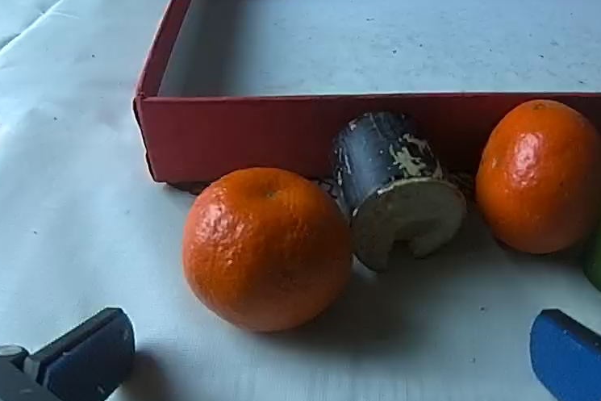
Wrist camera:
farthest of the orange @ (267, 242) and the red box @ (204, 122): The red box.
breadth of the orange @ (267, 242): 4.2 centimetres.
